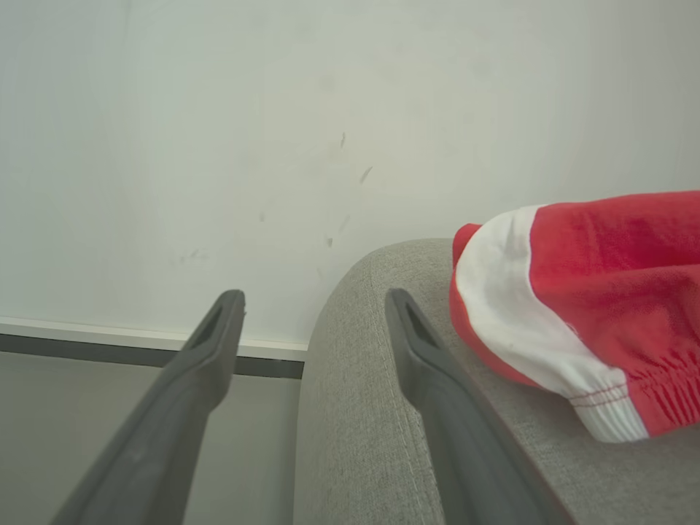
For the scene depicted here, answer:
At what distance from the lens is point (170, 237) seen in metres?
0.44

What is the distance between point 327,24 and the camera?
0.36 metres

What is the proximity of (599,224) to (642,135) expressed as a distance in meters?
0.39

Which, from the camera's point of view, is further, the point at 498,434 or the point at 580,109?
the point at 580,109

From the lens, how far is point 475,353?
17.4 centimetres

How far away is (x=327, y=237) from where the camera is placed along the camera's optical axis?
0.46 meters

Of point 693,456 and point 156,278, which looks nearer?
point 693,456

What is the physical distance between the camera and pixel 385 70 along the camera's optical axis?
38.2 centimetres

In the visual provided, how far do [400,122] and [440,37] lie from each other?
86 mm

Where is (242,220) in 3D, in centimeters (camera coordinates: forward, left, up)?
(44.0, 13.5, 5.2)

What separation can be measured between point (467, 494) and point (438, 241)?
0.27m

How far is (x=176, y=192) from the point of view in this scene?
1.376ft

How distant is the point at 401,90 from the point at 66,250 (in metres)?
0.46

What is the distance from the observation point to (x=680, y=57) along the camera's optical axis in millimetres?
389

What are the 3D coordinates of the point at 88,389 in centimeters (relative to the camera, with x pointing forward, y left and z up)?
(46.8, 37.9, -18.3)

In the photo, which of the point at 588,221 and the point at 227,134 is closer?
the point at 588,221

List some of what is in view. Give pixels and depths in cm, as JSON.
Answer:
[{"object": "pale wall", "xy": [152, 145], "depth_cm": 39.5}]

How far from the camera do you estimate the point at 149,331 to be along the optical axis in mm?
500
